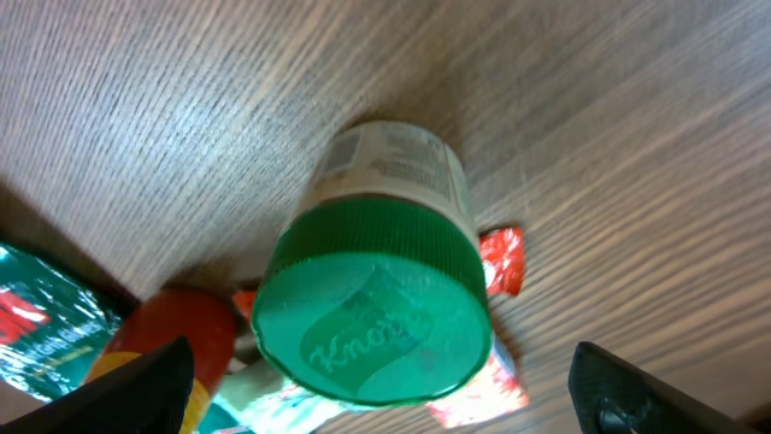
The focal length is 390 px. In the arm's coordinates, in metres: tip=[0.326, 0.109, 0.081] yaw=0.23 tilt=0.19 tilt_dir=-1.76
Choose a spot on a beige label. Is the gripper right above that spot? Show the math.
Beige label: pixel (387, 158)
Where the gripper would land: (383, 331)
Offset right in the image: about -0.003 m
Offset up in the image: about 0.028 m
Image right, in the arm's axes = (cos(yaw), sin(yaw)) = (cos(0.23), sin(0.23)) = (0.974, 0.228)
Image up, in the arm's axes = (-sin(yaw), cos(yaw)) = (-0.228, 0.974)
Move = offset right * image right + offset up * image up = -0.003 * (0.974, 0.228) + 0.028 * (-0.228, 0.974) = (-0.009, 0.027) m
Goal = tip + move = (0.326, 0.109) + (-0.009, 0.027) = (0.317, 0.136) m
Length of the move = sqrt((-0.009)^2 + 0.027^2) = 0.028 m
Lined up (within 0.02 m)? 0.028 >= 0.02, so no
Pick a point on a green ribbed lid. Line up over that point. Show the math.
Green ribbed lid: pixel (370, 318)
Where the gripper would land: (383, 331)
Offset right in the image: about -0.003 m
Offset up in the image: about 0.004 m
Image right, in the arm's axes = (cos(yaw), sin(yaw)) = (cos(0.23), sin(0.23)) = (0.974, 0.228)
Image up, in the arm's axes = (-sin(yaw), cos(yaw)) = (-0.228, 0.974)
Move = offset right * image right + offset up * image up = -0.003 * (0.974, 0.228) + 0.004 * (-0.228, 0.974) = (-0.004, 0.003) m
Goal = tip + move = (0.326, 0.109) + (-0.004, 0.003) = (0.322, 0.112) m
Length of the move = sqrt((-0.004)^2 + 0.003^2) = 0.005 m
Already lined up (within 0.02 m)? 0.005 < 0.02, so yes
